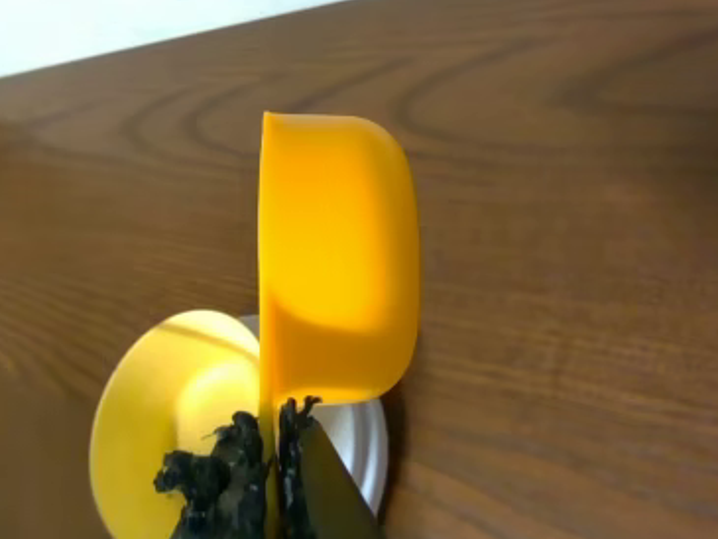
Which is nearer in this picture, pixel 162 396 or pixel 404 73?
pixel 162 396

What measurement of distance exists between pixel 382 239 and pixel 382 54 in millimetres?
379

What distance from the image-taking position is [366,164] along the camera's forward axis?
10.8 centimetres

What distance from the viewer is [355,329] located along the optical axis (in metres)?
0.100

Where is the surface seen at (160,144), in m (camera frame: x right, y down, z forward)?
(-0.176, -0.111, 0.542)

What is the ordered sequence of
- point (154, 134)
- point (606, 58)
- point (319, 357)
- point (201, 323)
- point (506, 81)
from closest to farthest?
1. point (319, 357)
2. point (201, 323)
3. point (606, 58)
4. point (506, 81)
5. point (154, 134)

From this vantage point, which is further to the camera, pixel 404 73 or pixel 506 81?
pixel 404 73

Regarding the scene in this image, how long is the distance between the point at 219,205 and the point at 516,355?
0.248 meters

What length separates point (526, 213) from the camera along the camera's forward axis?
1.166 feet

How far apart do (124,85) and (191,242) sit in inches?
9.66

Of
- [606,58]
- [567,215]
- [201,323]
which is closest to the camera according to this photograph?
[201,323]

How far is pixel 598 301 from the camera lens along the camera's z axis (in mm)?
320

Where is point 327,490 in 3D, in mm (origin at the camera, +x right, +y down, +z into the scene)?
(-4, 25, 75)

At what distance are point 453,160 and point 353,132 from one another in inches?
11.30

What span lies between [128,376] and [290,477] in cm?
28.2

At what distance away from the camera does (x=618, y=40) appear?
0.370 metres

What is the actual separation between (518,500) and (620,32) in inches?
9.98

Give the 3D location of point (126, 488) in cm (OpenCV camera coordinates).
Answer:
(-12.0, 11.4, 32.0)

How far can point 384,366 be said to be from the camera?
102mm

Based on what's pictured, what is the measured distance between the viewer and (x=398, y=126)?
420mm

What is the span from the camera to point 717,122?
328 millimetres

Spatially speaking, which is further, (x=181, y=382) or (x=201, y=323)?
(x=181, y=382)

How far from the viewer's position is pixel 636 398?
0.298 m
